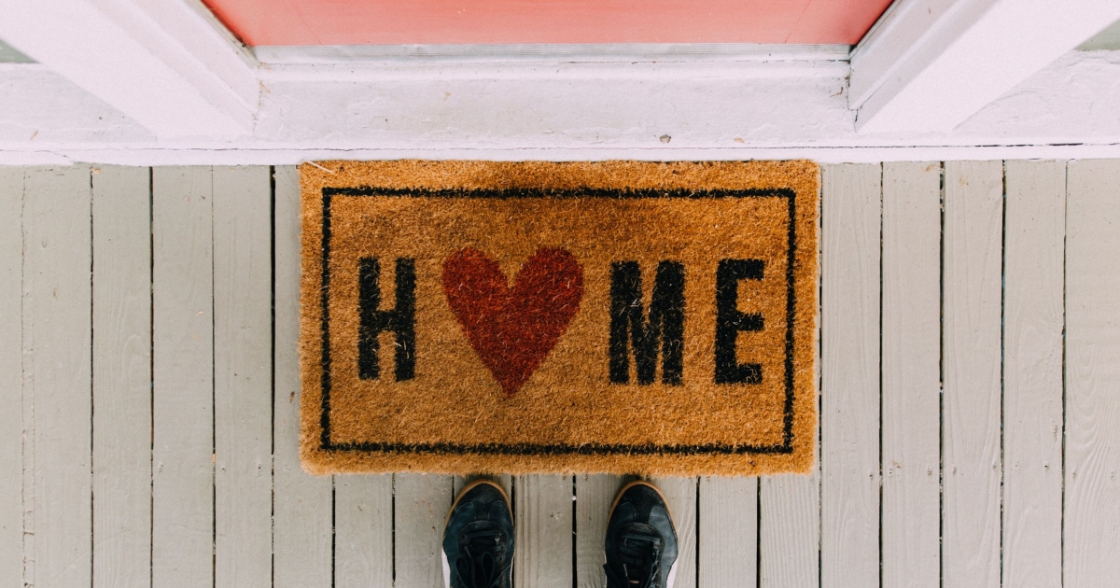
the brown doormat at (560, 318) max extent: 75.0 centimetres.
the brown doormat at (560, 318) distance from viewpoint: 102.9 centimetres.
